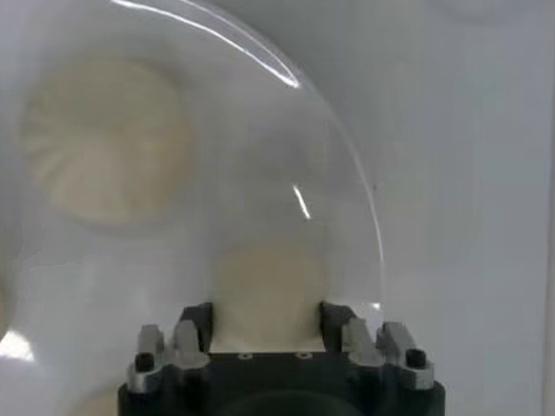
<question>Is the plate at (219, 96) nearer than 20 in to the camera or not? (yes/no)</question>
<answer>yes</answer>
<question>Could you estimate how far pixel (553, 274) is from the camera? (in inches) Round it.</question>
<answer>That's 12 in.</answer>
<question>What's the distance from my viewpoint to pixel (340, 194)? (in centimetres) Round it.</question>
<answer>Close to 23 cm.</answer>
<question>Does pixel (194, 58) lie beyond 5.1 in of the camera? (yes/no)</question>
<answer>yes</answer>
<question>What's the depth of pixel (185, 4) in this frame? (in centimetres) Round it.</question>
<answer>Roughly 19 cm from the viewpoint.</answer>
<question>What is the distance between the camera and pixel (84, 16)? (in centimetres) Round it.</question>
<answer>18 cm.</answer>
